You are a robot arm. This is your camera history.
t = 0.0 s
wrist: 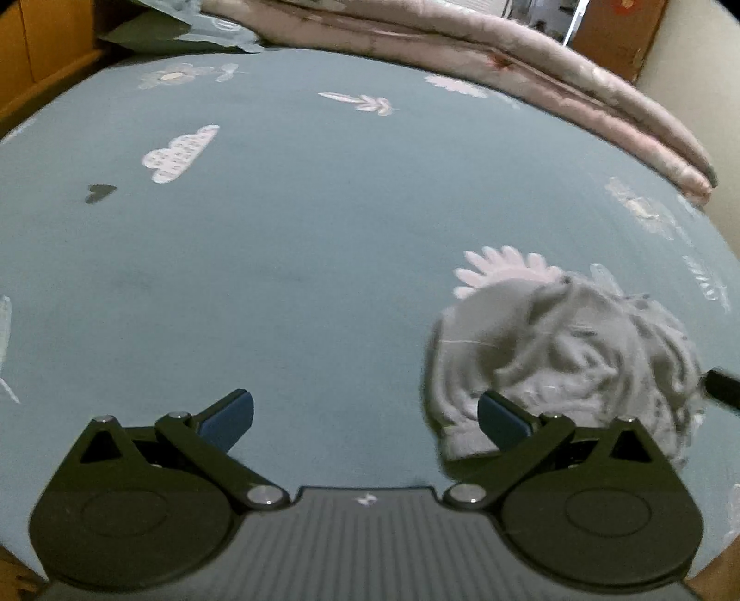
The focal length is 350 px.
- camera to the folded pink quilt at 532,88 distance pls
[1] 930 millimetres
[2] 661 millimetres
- [2] 661 millimetres
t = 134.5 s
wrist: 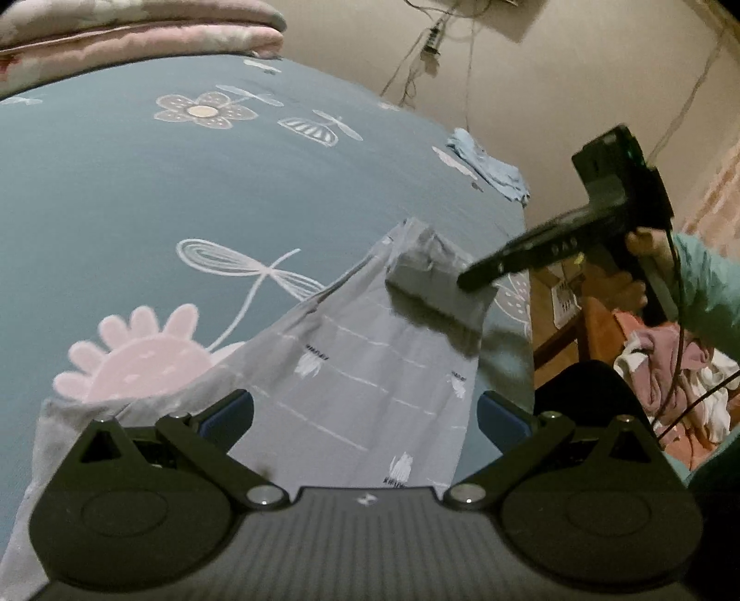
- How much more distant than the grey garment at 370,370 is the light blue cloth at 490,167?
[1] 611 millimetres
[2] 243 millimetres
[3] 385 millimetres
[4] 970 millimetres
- [1] 611 millimetres
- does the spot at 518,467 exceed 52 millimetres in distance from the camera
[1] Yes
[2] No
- [1] Yes
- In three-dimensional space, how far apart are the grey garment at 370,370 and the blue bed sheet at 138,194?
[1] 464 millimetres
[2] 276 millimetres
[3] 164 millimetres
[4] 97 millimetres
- [2] 276 millimetres
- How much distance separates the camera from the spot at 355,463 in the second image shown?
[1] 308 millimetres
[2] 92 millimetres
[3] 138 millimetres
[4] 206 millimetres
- [4] 206 millimetres
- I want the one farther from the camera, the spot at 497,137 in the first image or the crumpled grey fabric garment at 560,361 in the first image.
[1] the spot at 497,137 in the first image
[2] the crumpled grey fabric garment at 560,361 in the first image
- [1] the spot at 497,137 in the first image
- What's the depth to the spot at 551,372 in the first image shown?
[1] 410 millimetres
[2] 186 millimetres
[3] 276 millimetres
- [2] 186 millimetres
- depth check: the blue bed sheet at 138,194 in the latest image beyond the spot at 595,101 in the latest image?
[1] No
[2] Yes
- [1] No
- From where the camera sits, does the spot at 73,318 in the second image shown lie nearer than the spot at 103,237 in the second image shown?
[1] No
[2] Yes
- [2] Yes
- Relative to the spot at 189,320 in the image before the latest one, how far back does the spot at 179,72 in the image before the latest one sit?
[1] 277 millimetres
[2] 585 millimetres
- [1] 277 millimetres
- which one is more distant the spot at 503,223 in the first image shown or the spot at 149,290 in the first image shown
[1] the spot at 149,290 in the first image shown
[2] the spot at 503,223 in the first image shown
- [2] the spot at 503,223 in the first image shown
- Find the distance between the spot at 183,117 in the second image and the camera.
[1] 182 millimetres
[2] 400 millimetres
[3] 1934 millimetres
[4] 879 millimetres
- [2] 400 millimetres
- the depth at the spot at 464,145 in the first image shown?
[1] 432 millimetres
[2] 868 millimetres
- [1] 432 millimetres
